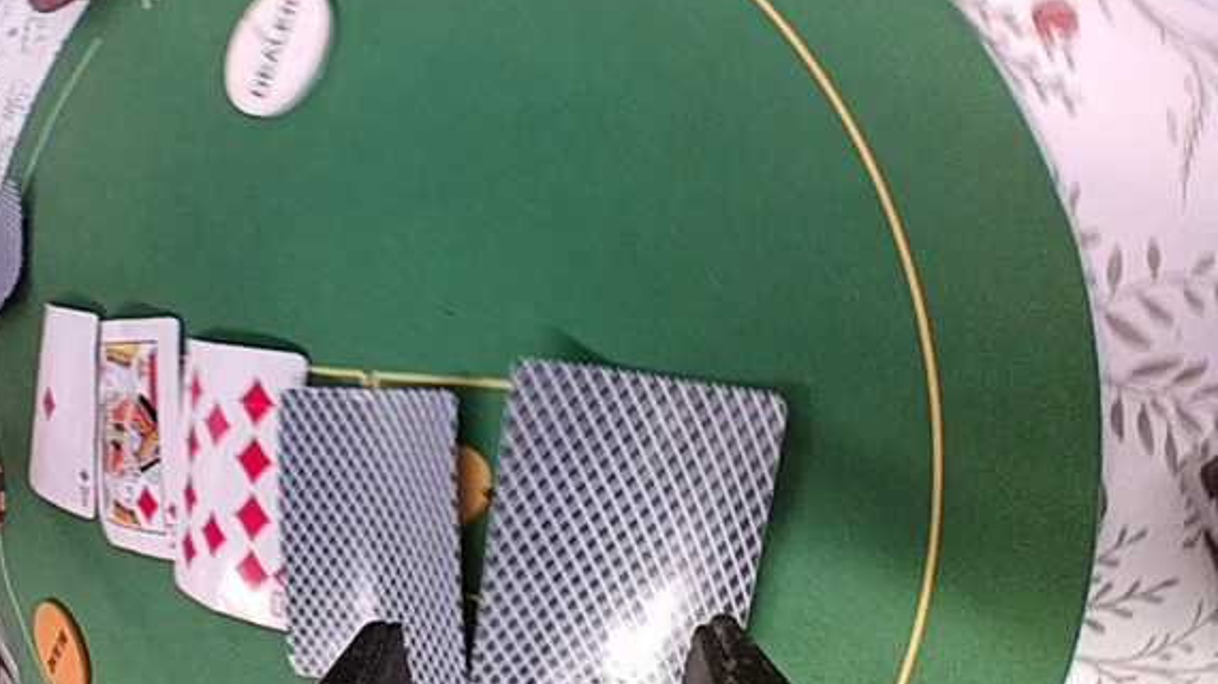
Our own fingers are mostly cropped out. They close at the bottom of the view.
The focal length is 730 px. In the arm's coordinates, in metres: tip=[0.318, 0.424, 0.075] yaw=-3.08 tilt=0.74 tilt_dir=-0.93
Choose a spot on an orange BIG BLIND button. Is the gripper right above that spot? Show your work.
Orange BIG BLIND button: pixel (60, 648)
Spot straight below the gripper: (669, 565)
Error right in the image ≈ -0.274 m
Error up in the image ≈ -0.081 m
Image right, in the arm's axes = (cos(yaw), sin(yaw)) = (cos(-3.08), sin(-3.08)) = (-0.998, -0.062)
Image up, in the arm's axes = (-sin(yaw), cos(yaw)) = (0.062, -0.998)
Move = error right × image right + error up × image up = -0.274 × (-0.998, -0.062) + (-0.081) × (0.062, -0.998) = (0.268, 0.098) m
Target = tip + move = (0.318, 0.424) + (0.268, 0.098) = (0.586, 0.522) m
Length of the move = √(0.268² + 0.098²) = 0.285 m
Lined up (within 0.02 m)? 0.285 ≥ 0.02, so no
